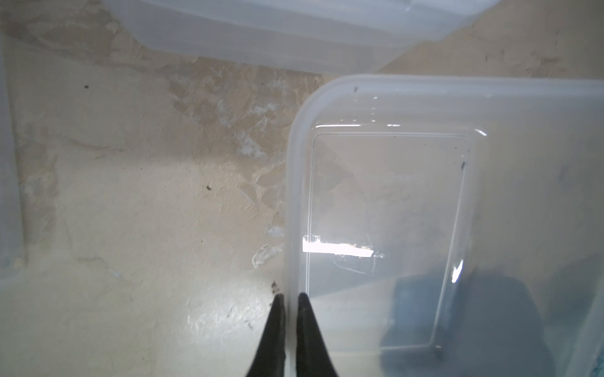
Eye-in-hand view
| real distance the spot at pixel (83,256) to the spot at pixel (131,166) (metres) | 0.072 |
| distance from camera to the spot at pixel (131,166) (metres) | 0.161 |
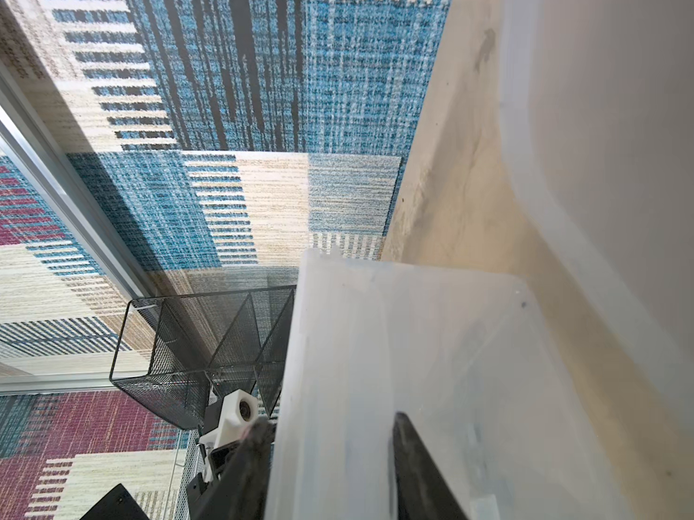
| real distance the spot at pixel (2,143) to the spot at pixel (407,55) (metres) | 0.401 |
| distance from camera to the spot at pixel (689,280) (metres) | 0.100 |
